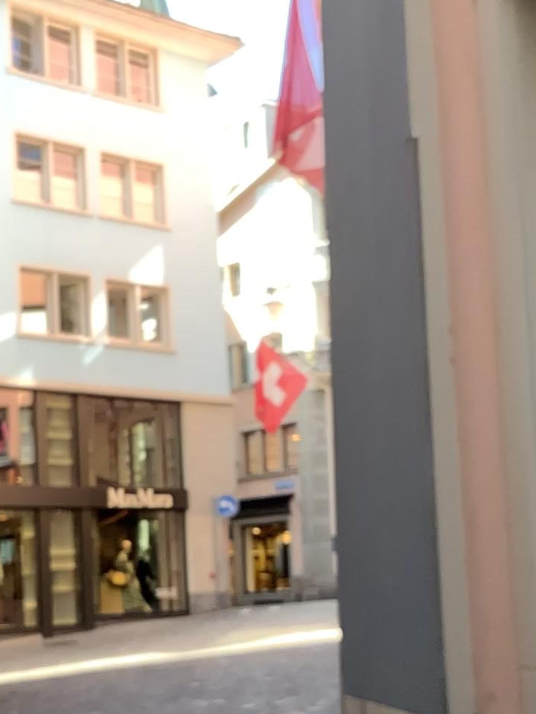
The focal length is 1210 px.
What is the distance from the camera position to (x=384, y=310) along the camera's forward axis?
433cm

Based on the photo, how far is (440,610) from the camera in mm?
3828

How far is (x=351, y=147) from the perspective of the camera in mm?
4499

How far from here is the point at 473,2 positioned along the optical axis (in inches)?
151

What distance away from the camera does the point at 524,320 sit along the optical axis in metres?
3.51

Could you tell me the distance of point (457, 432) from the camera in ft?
12.7

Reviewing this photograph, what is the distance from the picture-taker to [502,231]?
3.60 meters
